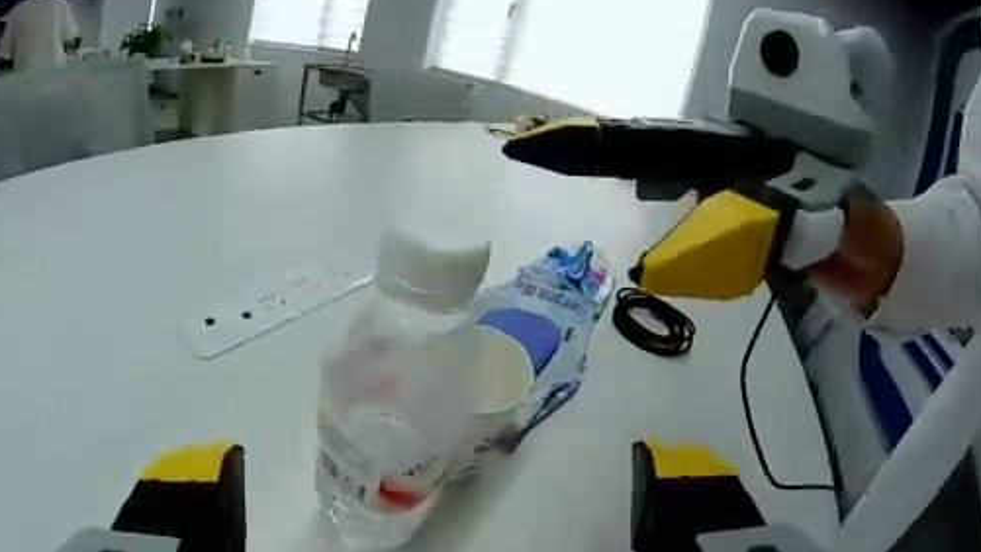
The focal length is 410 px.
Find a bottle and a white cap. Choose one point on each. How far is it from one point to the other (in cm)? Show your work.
Bottle: pixel (398, 374), depth ≈ 12.0 cm
White cap: pixel (429, 276), depth ≈ 11.0 cm
Offset in the image plane ≈ 3.1 cm
Depth offset = 12.0 - 11.0 = 1.0 cm
Distance = √(offset in the image plane² + depth offset²) = √(3.1² + 1.0²) = 3.3 cm
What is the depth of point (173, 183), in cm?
52.3
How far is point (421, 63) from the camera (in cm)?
270.3
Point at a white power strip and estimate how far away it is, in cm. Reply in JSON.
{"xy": [228, 322], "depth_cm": 31.1}
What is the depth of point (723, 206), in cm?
9.7
